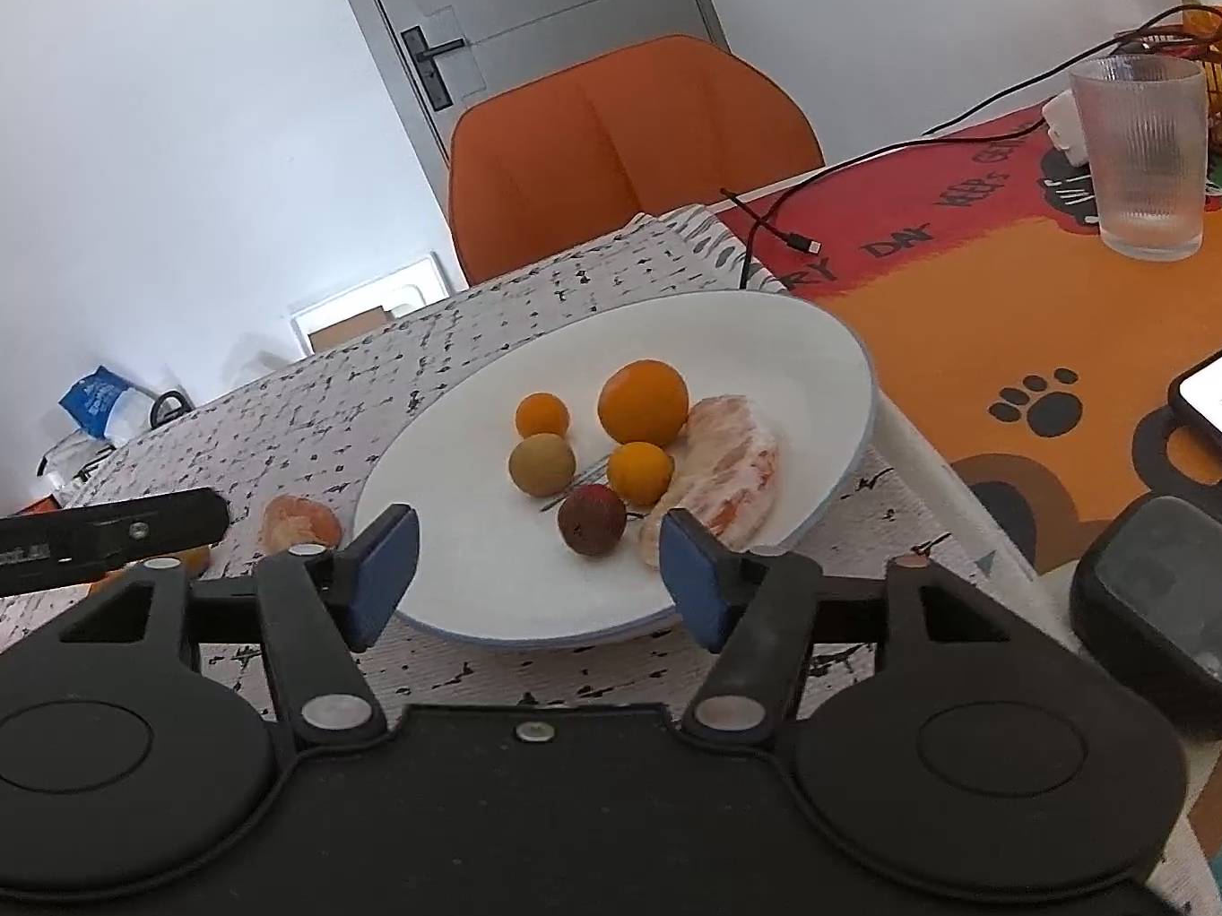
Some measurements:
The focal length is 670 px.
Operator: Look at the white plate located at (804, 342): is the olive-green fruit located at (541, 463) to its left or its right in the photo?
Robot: left
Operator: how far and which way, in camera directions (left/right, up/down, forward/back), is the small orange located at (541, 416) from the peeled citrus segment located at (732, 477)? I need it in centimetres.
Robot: left: 6.1 centimetres, up: 1.2 centimetres, forward: 9.6 centimetres
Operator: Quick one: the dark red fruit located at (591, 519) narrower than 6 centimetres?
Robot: yes
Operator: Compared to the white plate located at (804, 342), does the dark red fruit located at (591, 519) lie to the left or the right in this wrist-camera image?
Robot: left
